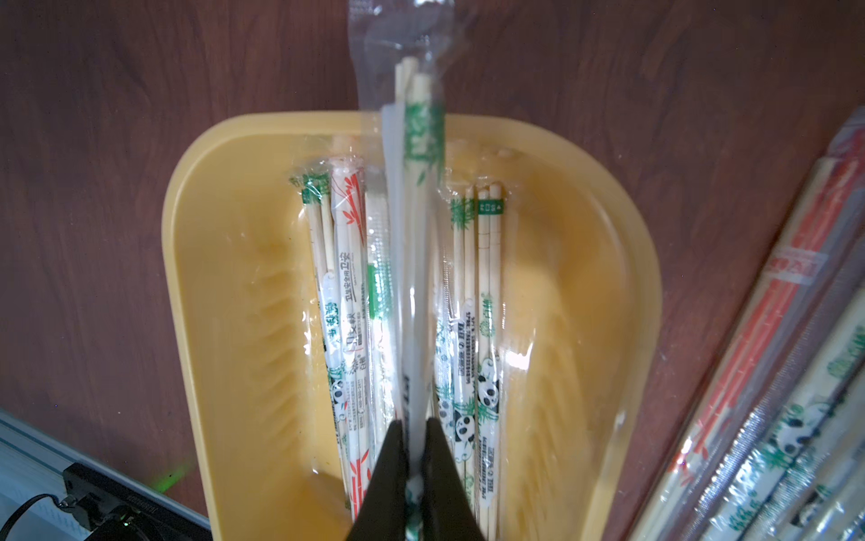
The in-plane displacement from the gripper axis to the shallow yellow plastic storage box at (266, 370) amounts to 3.4 inches left and 1.3 inches down.
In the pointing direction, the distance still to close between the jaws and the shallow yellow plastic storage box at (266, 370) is 2.4 inches.
